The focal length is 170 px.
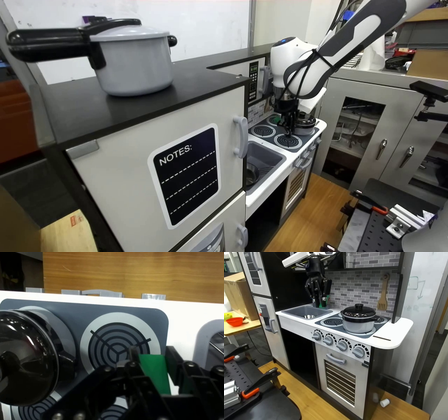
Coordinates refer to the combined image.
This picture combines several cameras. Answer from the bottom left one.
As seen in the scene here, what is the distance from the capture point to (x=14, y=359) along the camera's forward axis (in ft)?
0.67

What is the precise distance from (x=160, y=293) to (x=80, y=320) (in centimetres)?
53.4

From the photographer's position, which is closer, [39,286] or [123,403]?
[123,403]

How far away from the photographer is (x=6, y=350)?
0.673 feet

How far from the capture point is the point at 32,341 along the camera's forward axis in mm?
198

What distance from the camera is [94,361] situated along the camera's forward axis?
262 mm

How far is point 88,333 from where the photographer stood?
9.98 inches

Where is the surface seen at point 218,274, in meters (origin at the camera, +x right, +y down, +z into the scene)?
(0.405, -0.234, 0.632)

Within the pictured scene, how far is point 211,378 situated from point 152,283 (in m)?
0.64

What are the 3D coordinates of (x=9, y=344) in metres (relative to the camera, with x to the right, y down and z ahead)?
(-0.117, 0.009, 0.203)

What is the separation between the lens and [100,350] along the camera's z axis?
25.5 centimetres

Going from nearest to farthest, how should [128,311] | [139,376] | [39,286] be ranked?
[139,376]
[128,311]
[39,286]

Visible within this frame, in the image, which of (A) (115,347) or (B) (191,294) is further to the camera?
(B) (191,294)

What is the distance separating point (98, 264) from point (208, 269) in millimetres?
438

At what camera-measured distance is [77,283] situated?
780 millimetres

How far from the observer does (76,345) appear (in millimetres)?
264

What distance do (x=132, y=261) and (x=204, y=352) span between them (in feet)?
1.92
